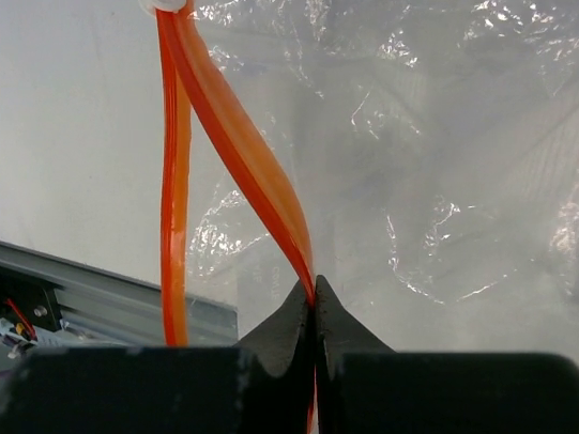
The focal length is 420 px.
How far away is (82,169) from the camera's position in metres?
0.39

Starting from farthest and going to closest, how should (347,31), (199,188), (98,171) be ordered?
(98,171) → (199,188) → (347,31)

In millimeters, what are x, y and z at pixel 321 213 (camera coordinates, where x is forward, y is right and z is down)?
(319, 24, -4)

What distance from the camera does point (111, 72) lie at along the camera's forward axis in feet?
1.10

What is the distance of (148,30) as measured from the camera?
30.8 cm

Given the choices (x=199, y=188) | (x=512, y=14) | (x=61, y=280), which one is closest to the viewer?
(x=512, y=14)

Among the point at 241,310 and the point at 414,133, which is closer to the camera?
the point at 414,133

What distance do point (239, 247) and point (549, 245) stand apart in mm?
227

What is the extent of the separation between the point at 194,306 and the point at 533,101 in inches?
12.56

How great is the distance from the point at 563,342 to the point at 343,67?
249 mm

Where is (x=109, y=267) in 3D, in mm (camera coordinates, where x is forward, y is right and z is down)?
(437, -185, 51)

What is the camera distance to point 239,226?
0.34 m

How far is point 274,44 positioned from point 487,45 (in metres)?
0.13

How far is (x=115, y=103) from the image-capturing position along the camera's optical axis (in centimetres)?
34.6

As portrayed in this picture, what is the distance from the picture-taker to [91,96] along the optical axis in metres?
0.35

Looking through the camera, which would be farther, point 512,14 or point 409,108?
point 409,108

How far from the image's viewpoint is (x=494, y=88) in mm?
240

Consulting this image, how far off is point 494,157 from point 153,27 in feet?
0.82

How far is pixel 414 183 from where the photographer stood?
0.925ft

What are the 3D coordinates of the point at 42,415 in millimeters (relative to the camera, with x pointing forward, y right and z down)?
(32, -19, 15)

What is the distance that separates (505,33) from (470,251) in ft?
0.46

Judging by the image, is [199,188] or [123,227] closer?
[199,188]

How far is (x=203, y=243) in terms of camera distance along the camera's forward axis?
357 mm
